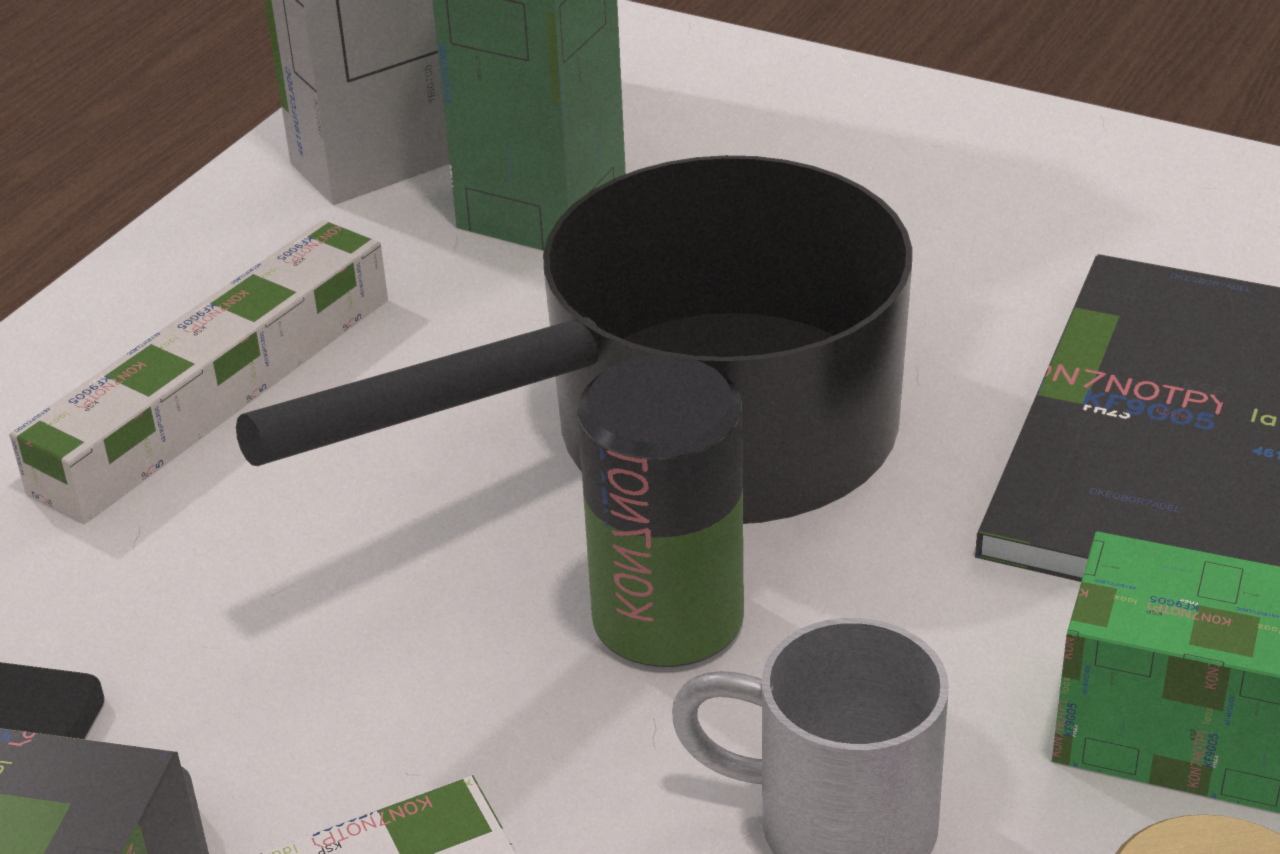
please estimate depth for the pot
About 110.6 centimetres.
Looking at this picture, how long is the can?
About 13.3 centimetres.
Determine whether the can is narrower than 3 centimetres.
No.
